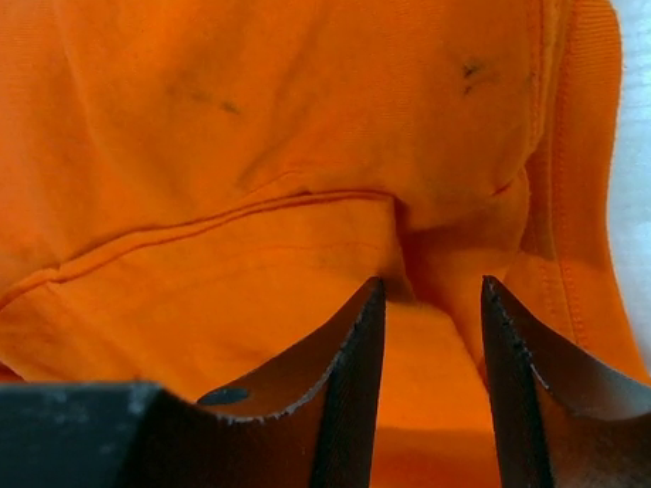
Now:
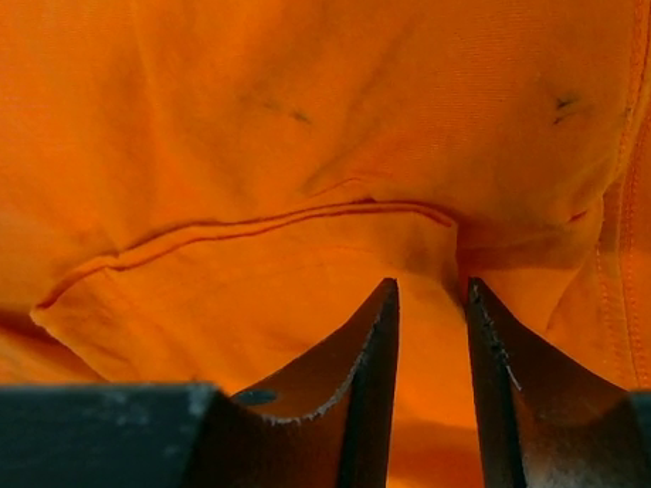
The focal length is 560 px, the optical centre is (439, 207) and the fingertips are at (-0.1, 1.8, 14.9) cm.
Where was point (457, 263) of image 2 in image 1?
[399, 251]
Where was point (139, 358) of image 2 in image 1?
[85, 375]
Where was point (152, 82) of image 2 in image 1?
[78, 78]
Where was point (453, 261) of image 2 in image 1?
[394, 250]
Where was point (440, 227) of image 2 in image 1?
[376, 214]
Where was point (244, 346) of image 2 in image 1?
[193, 358]
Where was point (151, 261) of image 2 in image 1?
[93, 271]
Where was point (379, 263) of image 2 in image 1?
[321, 258]
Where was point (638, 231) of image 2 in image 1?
[569, 210]
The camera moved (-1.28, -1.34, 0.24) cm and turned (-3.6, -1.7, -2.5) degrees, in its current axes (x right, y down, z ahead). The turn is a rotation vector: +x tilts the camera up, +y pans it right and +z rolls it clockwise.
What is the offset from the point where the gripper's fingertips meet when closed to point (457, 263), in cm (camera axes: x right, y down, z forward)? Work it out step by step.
In image 1: (399, 251)
Lens distortion: small
With the camera's turn undone = (399, 251) rotated by (3.6, 1.7, 2.5) degrees = (415, 214)
Parallax in y = 214 - 263 = -49 px
Pixels from centre = 214 - 207 = 7 px
Depth = (focal length * move down - pixels from centre * move ahead) / parallax = (560 * (-1.34) - 7 * 0.24) / (-49) = (-750.4 - 1.68) / (-49) = -752.08 / (-49) = 15.3 cm
Right of the camera = (x - centre x) * depth / focal length = (457 - 439) * 15.3 / 560 = 0.5 cm
Down from the camera = (y - centre y) * depth / focal length = (263 - 207) * 15.3 / 560 = 1.5 cm
Offset = (right, down, depth) - fingertips = (0.5, 1.5, 15.3) - (-0.1, 1.8, 14.9) = (0.6, -0.3, 0.4) cm
Would the fingertips close on that exact spot? yes
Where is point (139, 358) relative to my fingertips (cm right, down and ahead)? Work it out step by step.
In image 1: (85, 375)
Lens distortion: small
With the camera's turn undone = (85, 375) rotated by (3.6, 1.7, 2.5) degrees = (107, 320)
Parallax in y = 320 - 358 = -38 px
Pixels from centre = 320 - 207 = 113 px
Depth = (focal length * move down - pixels from centre * move ahead) / parallax = (560 * (-1.34) - 113 * 0.24) / (-38) = (-750.4 - 27.12) / (-38) = -777.52 / (-38) = 20.5 cm
Right of the camera: about -11.2 cm
Down from the camera: about 5.6 cm
Offset = (right, down, depth) - fingertips = (-11.2, 5.6, 20.5) - (-0.1, 1.8, 14.9) = (-11.1, 3.8, 5.6) cm
Would the fingertips close on that exact spot? no
